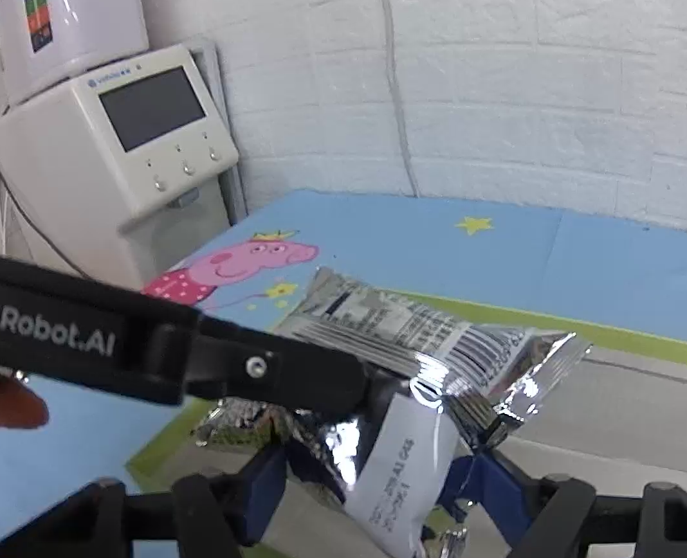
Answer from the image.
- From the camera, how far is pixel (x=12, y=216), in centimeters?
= 85.1
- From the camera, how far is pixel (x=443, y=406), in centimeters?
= 12.3
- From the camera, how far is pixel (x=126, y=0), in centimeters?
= 58.7
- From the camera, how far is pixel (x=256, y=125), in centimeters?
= 72.8
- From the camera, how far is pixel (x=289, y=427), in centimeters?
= 12.8
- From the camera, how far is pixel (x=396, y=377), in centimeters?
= 12.8
